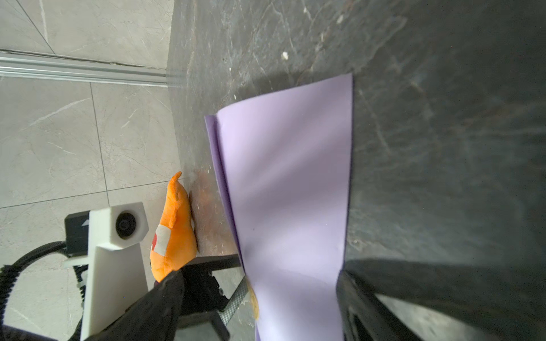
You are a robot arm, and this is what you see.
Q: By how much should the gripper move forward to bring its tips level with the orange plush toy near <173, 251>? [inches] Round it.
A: 9 inches.
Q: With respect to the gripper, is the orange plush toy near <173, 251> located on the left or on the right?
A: Left.
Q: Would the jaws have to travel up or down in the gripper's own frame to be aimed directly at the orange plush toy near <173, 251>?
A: Down.
